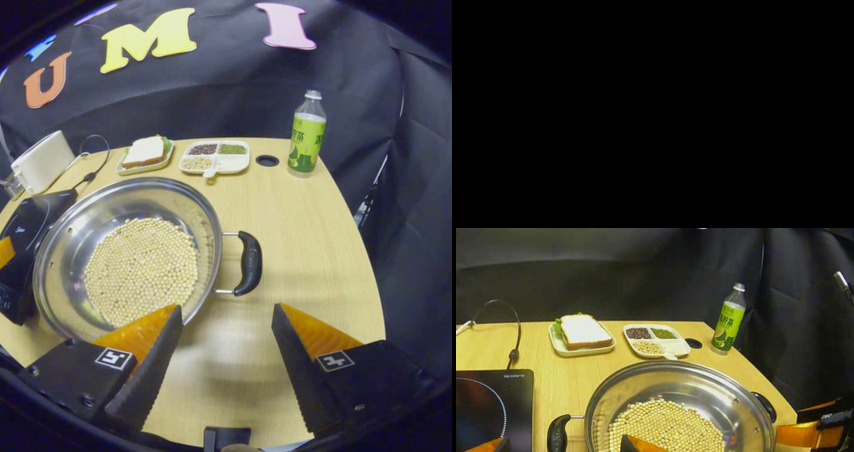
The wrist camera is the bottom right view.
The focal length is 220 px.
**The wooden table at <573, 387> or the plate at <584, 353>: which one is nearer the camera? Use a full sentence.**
Comparing how far the wooden table at <573, 387> and the plate at <584, 353> are from the camera, the nearer is the wooden table.

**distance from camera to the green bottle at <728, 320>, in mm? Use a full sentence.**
From the lens, the green bottle at <728, 320> is about 536 millimetres away.

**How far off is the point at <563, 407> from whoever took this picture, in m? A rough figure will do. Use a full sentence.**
The distance from the camera to the point at <563, 407> is 0.32 metres.

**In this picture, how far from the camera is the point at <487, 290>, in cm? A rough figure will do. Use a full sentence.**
The camera sees the point at <487, 290> at a depth of 53 centimetres.

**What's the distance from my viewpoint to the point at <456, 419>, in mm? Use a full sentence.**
The point at <456, 419> has a depth from the camera of 178 millimetres.

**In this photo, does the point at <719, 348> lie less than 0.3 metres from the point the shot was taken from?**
No

